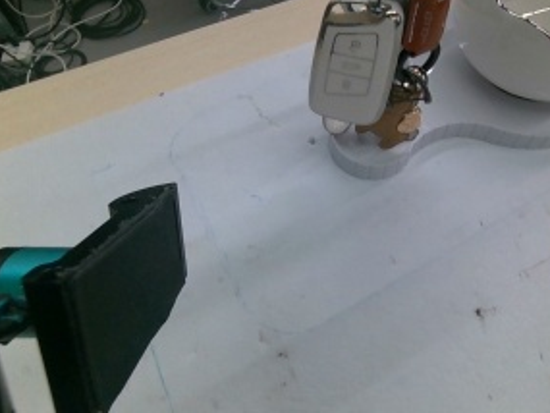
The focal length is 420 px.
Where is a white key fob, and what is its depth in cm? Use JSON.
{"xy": [359, 31], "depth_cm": 18.9}
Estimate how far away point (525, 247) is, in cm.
26.4
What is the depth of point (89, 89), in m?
0.345
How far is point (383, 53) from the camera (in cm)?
19.3
